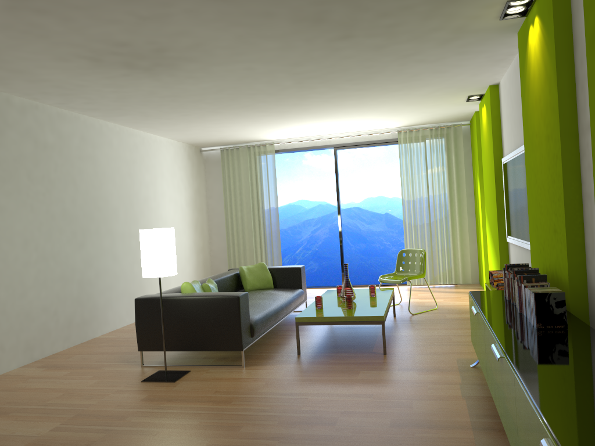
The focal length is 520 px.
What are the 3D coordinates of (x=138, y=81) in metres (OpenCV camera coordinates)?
(-1.50, -1.33, 4.84)

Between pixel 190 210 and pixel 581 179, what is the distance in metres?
6.69

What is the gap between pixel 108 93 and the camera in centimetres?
520

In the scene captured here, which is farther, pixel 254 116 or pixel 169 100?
pixel 254 116

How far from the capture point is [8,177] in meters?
4.93

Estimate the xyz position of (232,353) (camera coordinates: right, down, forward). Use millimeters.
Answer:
(-621, 1250, 4939)

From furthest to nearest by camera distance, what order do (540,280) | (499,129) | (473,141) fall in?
(473,141) → (499,129) → (540,280)

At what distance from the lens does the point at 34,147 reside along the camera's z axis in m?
5.29

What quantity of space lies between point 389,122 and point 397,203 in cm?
698

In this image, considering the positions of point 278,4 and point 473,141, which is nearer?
point 278,4

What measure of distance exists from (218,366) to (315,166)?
11.0 metres

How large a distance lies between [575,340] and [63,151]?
5.27 metres

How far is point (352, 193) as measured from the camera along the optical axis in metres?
15.0

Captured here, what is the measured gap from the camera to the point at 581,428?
1.53 meters

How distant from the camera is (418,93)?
608cm

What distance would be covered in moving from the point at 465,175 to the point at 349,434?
20.6ft

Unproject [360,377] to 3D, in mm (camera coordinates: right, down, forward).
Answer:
(486, 1190, 3973)

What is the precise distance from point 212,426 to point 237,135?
18.7 feet

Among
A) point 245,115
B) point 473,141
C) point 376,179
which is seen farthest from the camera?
point 376,179

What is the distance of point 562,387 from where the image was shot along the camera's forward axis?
6.14ft

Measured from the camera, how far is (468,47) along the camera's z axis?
4.45 m

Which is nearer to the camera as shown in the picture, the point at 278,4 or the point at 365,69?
the point at 278,4

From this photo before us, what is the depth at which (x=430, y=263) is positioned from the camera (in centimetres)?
840
